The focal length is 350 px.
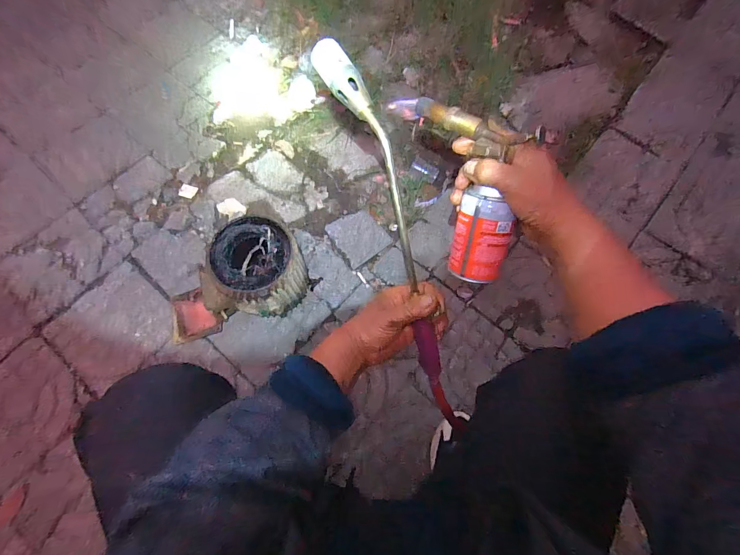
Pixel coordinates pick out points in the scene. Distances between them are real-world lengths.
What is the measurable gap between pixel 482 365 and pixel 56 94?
4.941 ft

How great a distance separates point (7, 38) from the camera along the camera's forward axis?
120.1 cm

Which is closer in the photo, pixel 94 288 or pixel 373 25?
pixel 94 288

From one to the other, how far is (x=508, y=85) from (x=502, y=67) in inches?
2.70

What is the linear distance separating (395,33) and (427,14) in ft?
0.461

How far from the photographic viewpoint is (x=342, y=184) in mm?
1027

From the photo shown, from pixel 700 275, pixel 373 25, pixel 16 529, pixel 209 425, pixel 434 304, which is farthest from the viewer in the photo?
pixel 373 25

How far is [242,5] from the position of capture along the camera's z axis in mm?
1252

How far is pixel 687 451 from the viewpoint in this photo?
0.242 metres

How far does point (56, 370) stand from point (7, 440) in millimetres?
167

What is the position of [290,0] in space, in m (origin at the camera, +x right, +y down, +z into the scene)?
(-0.284, -0.994, 1.245)

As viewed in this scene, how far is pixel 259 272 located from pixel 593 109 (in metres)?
1.171

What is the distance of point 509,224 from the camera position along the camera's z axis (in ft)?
1.252

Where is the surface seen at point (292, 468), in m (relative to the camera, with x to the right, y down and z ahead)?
(-0.071, 0.176, 0.319)

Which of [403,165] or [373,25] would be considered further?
[373,25]

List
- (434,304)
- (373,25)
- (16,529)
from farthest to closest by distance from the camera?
(373,25), (16,529), (434,304)

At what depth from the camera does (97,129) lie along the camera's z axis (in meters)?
1.056

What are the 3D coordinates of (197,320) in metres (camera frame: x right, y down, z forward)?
(-0.419, 0.104, 0.844)

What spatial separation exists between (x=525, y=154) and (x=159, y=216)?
0.960 m

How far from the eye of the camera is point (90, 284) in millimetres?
879

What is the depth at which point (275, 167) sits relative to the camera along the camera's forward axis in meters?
1.038

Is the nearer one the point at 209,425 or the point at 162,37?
the point at 209,425

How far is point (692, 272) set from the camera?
938 millimetres
